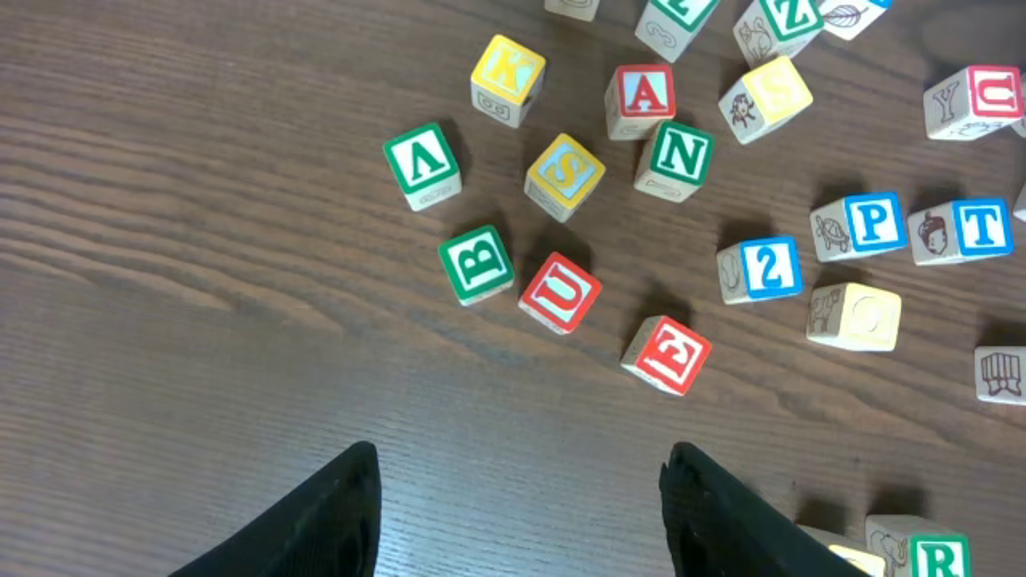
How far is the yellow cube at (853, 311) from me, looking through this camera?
Approximately 10.3 in.

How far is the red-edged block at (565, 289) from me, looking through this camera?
Approximately 10.1 in.

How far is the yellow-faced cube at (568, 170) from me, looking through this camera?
Approximately 10.3 in.

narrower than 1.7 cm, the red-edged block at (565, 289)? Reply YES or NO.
NO

